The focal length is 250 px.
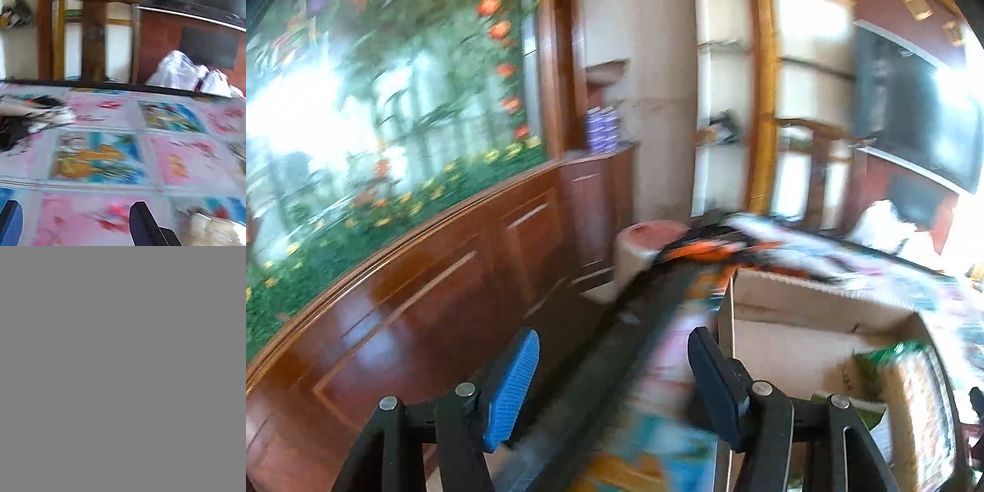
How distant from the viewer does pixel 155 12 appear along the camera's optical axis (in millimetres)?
1485

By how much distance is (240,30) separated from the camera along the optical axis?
5.375 feet

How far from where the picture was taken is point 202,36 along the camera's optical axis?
161.3cm

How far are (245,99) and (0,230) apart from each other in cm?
65.6

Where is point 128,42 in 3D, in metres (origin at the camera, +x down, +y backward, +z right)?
(-0.534, -1.577, 0.050)

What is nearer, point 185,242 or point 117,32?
point 185,242

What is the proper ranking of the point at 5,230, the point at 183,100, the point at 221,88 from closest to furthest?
the point at 5,230
the point at 183,100
the point at 221,88

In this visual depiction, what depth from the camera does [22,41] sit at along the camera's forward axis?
1322mm

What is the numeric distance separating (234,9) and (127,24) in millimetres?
768

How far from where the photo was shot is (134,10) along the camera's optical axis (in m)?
1.037

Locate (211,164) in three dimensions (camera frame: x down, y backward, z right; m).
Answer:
(0.062, -0.368, 0.142)

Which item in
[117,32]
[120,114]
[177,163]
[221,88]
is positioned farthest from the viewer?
[117,32]

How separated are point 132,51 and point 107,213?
0.949 m

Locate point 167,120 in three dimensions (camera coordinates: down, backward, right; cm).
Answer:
(-0.6, -47.7, 8.9)

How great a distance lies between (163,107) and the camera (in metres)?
0.528

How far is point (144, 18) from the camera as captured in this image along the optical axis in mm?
1491

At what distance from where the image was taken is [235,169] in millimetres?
365

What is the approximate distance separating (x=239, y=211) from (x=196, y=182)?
0.075 metres

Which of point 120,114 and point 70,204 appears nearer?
point 70,204

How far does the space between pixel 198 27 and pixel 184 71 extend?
416 mm

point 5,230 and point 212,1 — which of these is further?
point 212,1

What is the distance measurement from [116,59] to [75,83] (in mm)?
1079

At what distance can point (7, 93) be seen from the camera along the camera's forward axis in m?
0.501
